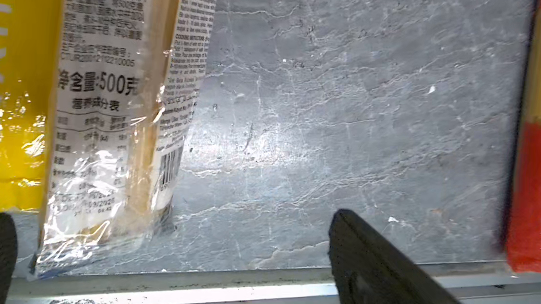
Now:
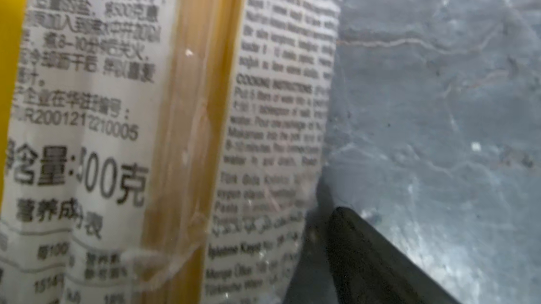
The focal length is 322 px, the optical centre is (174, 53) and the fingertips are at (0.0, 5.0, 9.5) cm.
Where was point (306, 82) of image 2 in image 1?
[202, 35]
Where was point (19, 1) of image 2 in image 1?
out of view
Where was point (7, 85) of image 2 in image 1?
[53, 43]
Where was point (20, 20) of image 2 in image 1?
[61, 6]
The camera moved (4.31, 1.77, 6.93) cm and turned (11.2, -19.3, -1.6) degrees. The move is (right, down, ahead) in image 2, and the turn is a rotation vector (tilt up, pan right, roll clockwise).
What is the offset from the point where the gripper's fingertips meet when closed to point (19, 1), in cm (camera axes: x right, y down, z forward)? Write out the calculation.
Same point in image 1: out of view, so can't triangulate
Estimated depth ≈ 9.2 cm
Right of the camera = (x − centre x) × depth ÷ focal length = (19 − 174) × 9.2 ÷ 322 = -4.4 cm
Down from the camera = (y − centre y) × depth ÷ focal length = (1 − 53) × 9.2 ÷ 322 = -1.5 cm
From the fingertips = (right, down, depth) − fingertips = (-4.4, -1.5, 9.2) − (0.0, 5.0, 9.5) = (-4.4, -6.5, -0.3) cm
Between the fingers? no
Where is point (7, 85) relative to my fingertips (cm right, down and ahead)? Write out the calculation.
Same point in image 1: (53, 43)
Lens distortion: small
With the camera's turn undone = (53, 43) rotated by (-11.2, 19.3, 1.6) degrees = (166, 104)
Shift in x = 166 − 7 = 159 px
Pixels from centre = 166 − 174 = -8 px
Depth = (focal length × move right − pixels from centre × move ahead) ÷ shift = (322 × 4.31 − (-8) × 6.93) ÷ 159 = (1387.82 − (-55.44)) ÷ 159 = 1443.26 ÷ 159 = 9.1 cm
Right of the camera = (x − centre x) × depth ÷ focal length = (7 − 174) × 9.1 ÷ 322 = -4.7 cm
Down from the camera = (y − centre y) × depth ÷ focal length = (85 − 53) × 9.1 ÷ 322 = 0.9 cm
From the fingertips = (right, down, depth) − fingertips = (-4.7, 0.9, 9.1) − (0.0, 5.0, 9.5) = (-4.7, -4.1, -0.4) cm
Between the fingers? no
